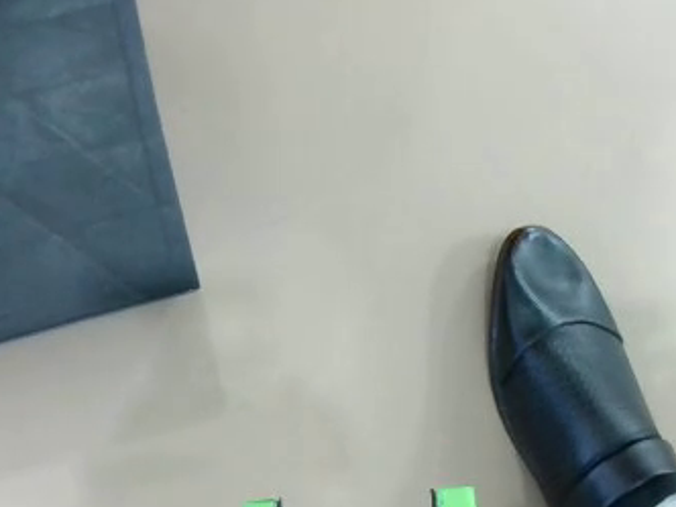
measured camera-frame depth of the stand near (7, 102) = 314 mm
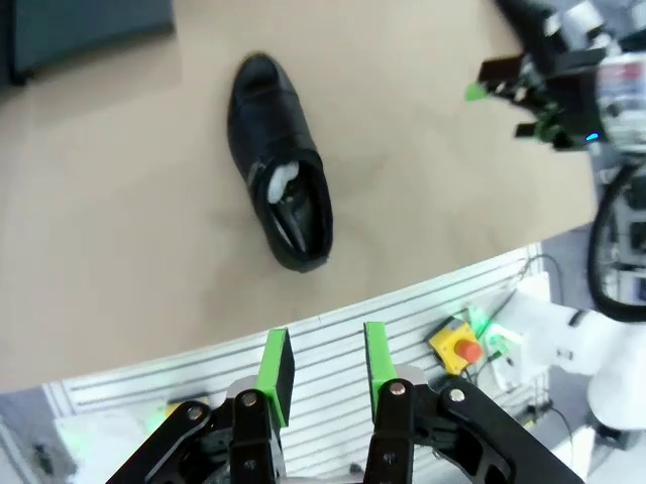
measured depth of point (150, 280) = 412 mm
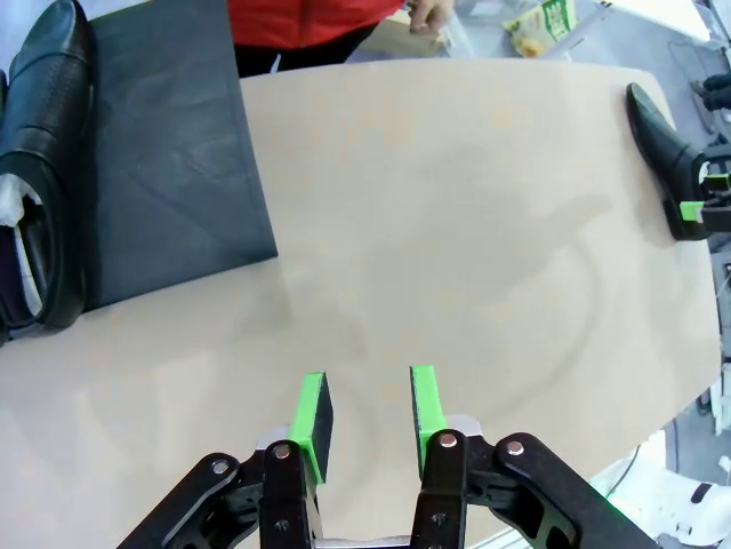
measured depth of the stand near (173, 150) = 301 mm
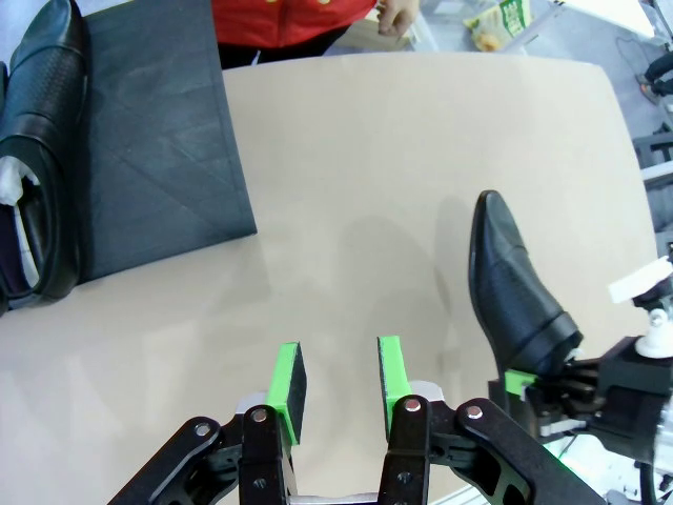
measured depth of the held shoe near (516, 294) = 332 mm
